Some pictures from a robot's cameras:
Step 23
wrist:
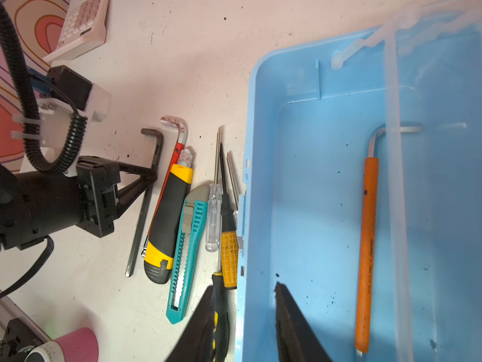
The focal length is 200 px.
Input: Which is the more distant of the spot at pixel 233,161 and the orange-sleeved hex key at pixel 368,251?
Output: spot at pixel 233,161
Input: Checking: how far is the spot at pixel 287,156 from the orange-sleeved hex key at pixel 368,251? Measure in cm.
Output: 11.5
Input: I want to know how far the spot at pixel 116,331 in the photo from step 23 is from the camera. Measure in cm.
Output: 28.5
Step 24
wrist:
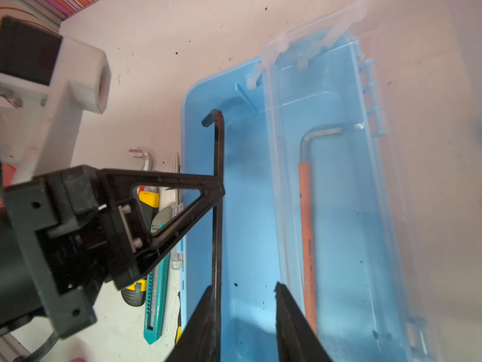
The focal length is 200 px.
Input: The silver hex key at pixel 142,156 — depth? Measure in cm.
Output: 31.7
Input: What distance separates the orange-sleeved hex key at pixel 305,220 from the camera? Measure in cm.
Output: 19.4
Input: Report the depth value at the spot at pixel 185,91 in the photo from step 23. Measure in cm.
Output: 30.3
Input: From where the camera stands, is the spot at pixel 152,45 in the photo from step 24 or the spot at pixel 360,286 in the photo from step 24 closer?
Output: spot at pixel 360,286 in the photo from step 24
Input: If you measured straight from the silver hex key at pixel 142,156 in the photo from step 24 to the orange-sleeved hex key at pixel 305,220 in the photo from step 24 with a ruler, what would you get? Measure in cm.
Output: 25.7
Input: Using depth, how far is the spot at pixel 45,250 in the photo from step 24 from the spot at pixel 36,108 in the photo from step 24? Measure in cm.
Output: 8.0
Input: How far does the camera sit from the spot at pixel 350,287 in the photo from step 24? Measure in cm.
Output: 17.8
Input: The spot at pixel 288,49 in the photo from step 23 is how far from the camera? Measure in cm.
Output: 17.1
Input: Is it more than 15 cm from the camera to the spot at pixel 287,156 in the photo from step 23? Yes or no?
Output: Yes
